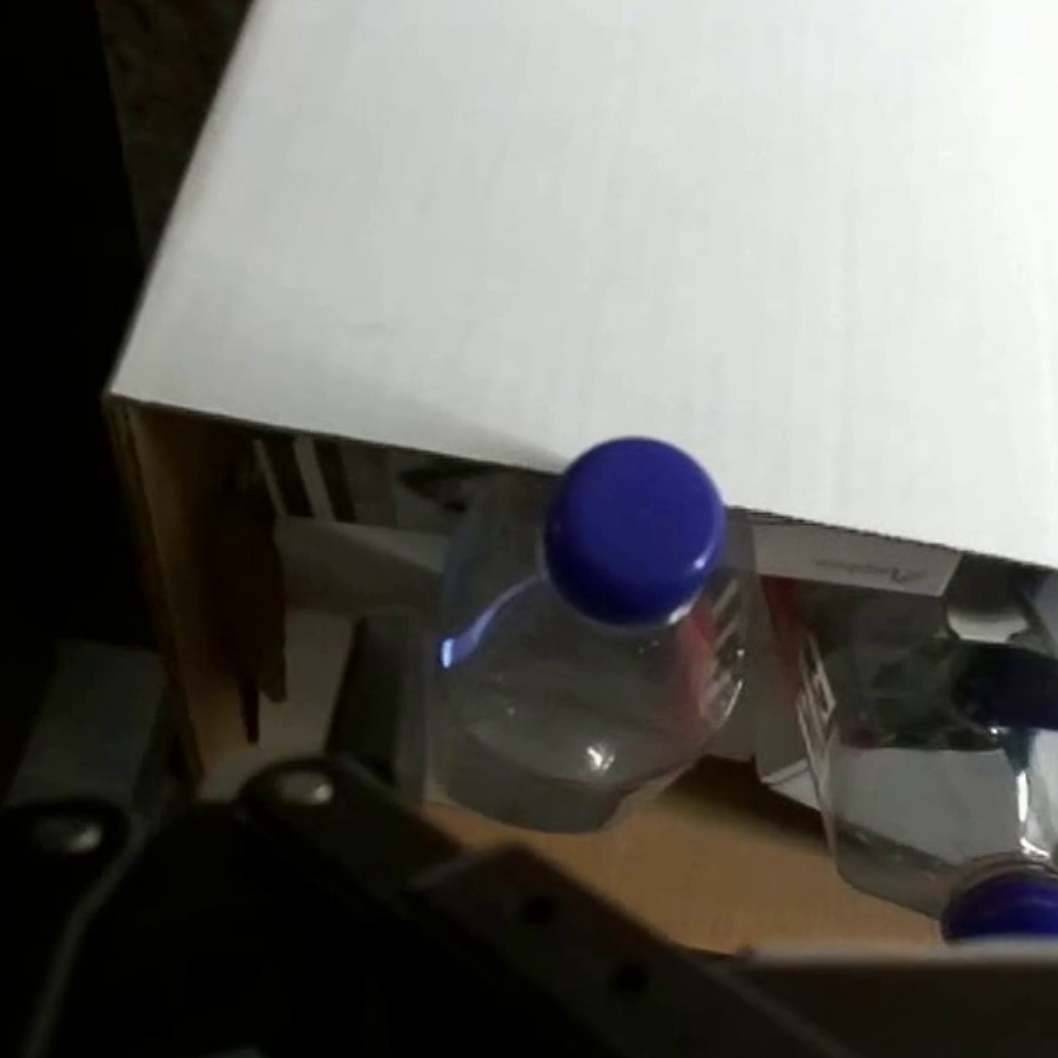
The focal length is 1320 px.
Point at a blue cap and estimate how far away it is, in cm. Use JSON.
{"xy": [634, 528], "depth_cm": 21.6}
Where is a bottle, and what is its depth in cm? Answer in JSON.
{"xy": [946, 726], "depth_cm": 31.9}
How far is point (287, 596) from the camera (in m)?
0.379
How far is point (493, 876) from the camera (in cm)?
9.7
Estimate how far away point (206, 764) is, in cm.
40.8
